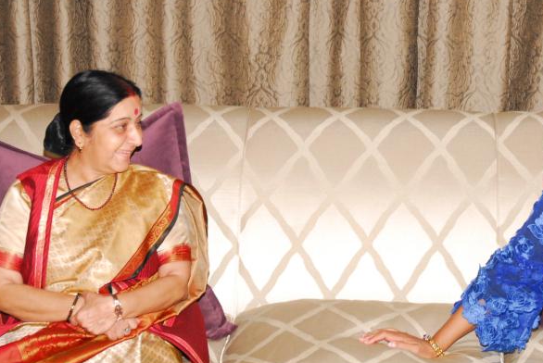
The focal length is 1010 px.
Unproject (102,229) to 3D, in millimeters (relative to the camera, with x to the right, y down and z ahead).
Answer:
(-391, 110, 2390)

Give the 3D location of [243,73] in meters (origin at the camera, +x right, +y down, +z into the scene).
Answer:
(-0.10, -0.40, 3.74)

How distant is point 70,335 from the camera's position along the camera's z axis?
2.30 m

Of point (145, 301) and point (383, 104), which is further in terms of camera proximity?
point (383, 104)

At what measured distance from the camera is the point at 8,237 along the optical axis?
7.81 ft

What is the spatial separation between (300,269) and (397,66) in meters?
1.26

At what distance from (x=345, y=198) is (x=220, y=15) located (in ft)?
4.21

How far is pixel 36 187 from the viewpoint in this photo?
2403mm

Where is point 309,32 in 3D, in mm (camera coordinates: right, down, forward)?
(137, -542, 3678)

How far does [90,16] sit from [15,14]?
0.89 ft

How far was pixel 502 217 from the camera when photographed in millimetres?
2632

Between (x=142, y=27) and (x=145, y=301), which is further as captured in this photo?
(x=142, y=27)

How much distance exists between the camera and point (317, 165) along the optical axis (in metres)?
2.70

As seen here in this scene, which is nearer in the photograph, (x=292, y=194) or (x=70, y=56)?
(x=292, y=194)

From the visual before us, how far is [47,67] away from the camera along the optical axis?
3873 mm

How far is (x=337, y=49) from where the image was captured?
12.2 feet

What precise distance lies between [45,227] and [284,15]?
5.15 feet

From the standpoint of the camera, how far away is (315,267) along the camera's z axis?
2.68 meters

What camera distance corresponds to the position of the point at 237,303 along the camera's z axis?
2717mm

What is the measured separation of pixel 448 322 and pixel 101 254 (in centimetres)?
83

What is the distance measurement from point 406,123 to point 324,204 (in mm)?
320
